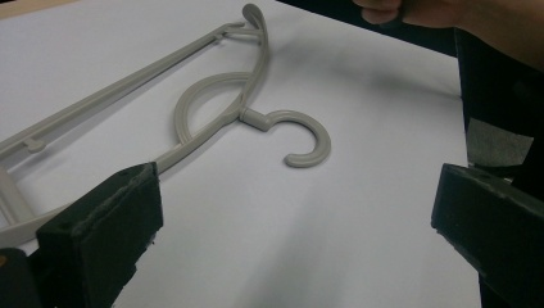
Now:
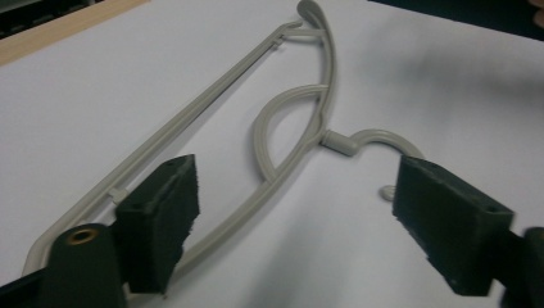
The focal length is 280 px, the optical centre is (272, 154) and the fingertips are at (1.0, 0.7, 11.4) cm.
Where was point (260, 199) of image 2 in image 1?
[172, 158]
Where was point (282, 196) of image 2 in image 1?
[194, 158]
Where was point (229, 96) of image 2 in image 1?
[163, 77]
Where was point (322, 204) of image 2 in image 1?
[230, 166]
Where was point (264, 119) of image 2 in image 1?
[191, 97]
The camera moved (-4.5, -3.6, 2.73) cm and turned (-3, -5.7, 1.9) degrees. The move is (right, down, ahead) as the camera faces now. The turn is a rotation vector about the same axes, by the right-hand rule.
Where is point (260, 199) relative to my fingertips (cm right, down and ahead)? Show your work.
Same point in image 1: (172, 158)
Lens distortion: small
With the camera's turn undone = (172, 158) rotated by (3, 5.7, -1.9) degrees = (202, 146)
Parallax in x = 202 − 260 = -58 px
Pixels from centre = 202 − 272 = -70 px
Depth = (focal length × move right − pixels from centre × move ahead) ÷ parallax = (280 × (-4.5) − (-70) × 2.73) ÷ (-58) = (-1260 − (-191.1)) ÷ (-58) = -1068.9 ÷ (-58) = 18.4 cm
Right of the camera = (x − centre x) × depth ÷ focal length = (260 − 272) × 18.4 ÷ 280 = -0.8 cm
Down from the camera = (y − centre y) × depth ÷ focal length = (199 − 154) × 18.4 ÷ 280 = 3.0 cm
Offset = (right, down, depth) − fingertips = (-0.8, 3.0, 18.4) − (1.0, 0.7, 11.4) = (-1.8, 2.3, 7.0) cm
If I closed now, would that point be between the fingertips? no
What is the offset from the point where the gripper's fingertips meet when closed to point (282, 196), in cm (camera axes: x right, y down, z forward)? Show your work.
Same point in image 1: (194, 158)
Lens distortion: small
With the camera's turn undone = (194, 158) rotated by (3, 5.7, -1.9) degrees = (223, 145)
Parallax in x = 223 − 282 = -59 px
Pixels from centre = 223 − 272 = -49 px
Depth = (focal length × move right − pixels from centre × move ahead) ÷ parallax = (280 × (-4.5) − (-49) × 2.73) ÷ (-59) = (-1260 − (-133.77)) ÷ (-59) = -1126.23 ÷ (-59) = 19.1 cm
Right of the camera = (x − centre x) × depth ÷ focal length = (282 − 272) × 19.1 ÷ 280 = 0.7 cm
Down from the camera = (y − centre y) × depth ÷ focal length = (196 − 154) × 19.1 ÷ 280 = 2.9 cm
Offset = (right, down, depth) − fingertips = (0.7, 2.9, 19.1) − (1.0, 0.7, 11.4) = (-0.3, 2.2, 7.7) cm
If I closed now, would that point be between the fingertips? no
